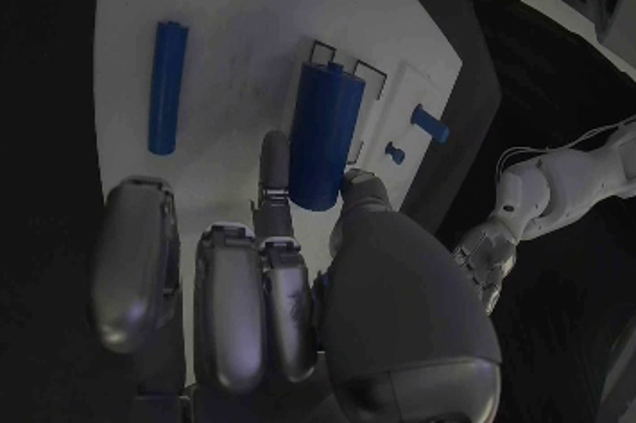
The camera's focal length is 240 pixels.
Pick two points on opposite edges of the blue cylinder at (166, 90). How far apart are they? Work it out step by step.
Actual size ≈ 5.2 cm
Opposite edges: (160, 155), (173, 23)
Apparent size = √((173 - 160)² + (155 - 23)²) = 133 px
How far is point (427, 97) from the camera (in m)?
0.258
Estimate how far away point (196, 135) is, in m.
0.129
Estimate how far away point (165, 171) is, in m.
0.126
